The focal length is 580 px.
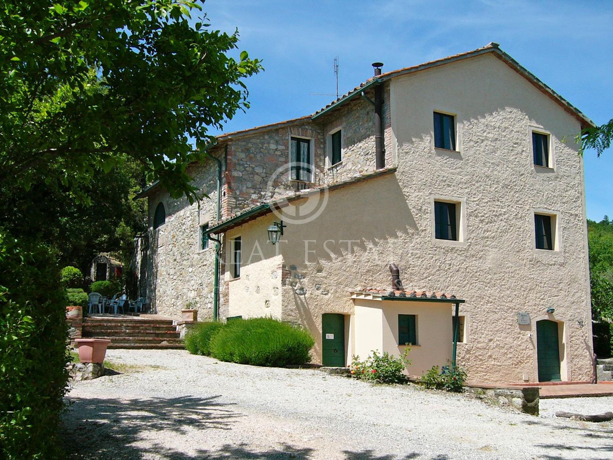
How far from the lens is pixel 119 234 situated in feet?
83.2

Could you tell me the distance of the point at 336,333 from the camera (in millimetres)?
14338

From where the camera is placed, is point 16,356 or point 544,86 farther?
point 544,86

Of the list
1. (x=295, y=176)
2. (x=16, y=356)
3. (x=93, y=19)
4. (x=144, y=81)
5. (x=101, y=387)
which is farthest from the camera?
(x=295, y=176)

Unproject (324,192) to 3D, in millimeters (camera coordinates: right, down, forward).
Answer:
(432, -913, 14061)

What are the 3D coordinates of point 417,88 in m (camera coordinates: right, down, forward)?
(3.08, -3.93, 16.19)

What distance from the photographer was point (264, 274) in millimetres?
14395

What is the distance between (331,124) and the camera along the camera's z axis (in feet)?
59.9

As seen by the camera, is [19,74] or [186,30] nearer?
[19,74]

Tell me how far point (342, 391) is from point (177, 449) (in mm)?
4520

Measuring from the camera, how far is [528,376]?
16.5 metres

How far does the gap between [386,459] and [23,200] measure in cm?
1665

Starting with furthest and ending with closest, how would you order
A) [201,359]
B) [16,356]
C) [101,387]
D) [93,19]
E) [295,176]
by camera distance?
[295,176]
[201,359]
[101,387]
[93,19]
[16,356]

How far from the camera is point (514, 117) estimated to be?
17.8 metres

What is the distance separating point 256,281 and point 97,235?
1072 cm

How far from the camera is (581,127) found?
63.8ft

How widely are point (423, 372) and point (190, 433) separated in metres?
7.92

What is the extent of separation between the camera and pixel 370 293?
1360 cm

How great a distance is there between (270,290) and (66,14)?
32.0 ft

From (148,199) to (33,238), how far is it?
2048 centimetres

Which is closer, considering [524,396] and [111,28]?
[111,28]

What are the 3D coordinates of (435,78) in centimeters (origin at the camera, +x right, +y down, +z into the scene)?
(365, -428, 1656)

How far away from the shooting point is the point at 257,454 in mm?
5932
